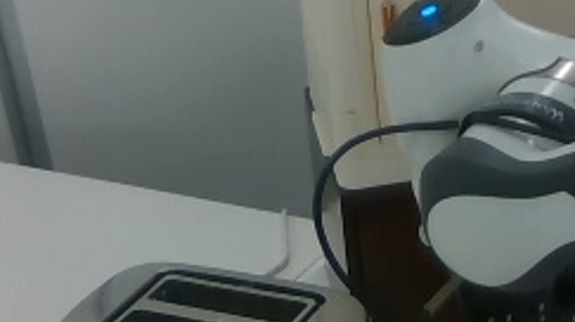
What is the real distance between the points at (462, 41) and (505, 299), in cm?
20.9
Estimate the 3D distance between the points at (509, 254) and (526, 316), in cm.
24.3
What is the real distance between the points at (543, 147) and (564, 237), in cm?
5.8
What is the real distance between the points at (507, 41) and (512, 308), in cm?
21.5
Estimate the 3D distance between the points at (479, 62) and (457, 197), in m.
0.11
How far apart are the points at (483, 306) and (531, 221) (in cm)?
22.3
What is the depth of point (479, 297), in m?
1.03
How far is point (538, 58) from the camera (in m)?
0.89
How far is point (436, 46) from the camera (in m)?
0.90
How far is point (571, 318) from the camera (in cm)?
112.2
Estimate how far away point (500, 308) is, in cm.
103.5
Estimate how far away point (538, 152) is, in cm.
82.3
